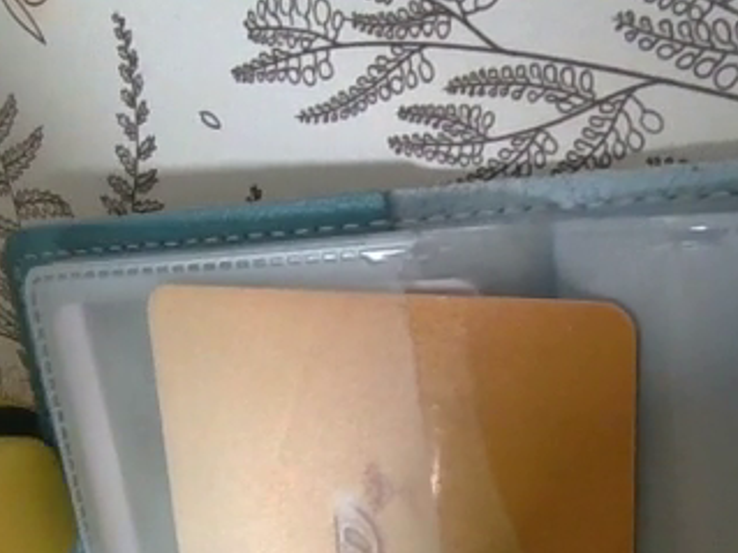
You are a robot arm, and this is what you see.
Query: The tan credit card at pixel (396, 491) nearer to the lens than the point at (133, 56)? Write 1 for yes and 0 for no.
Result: 1
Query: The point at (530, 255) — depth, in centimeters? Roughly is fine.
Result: 9 cm
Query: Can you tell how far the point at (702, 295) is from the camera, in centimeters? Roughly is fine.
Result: 8 cm
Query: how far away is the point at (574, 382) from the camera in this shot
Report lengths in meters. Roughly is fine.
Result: 0.08 m
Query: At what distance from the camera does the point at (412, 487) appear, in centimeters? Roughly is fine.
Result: 9 cm
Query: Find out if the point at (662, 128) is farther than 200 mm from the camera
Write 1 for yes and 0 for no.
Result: 0
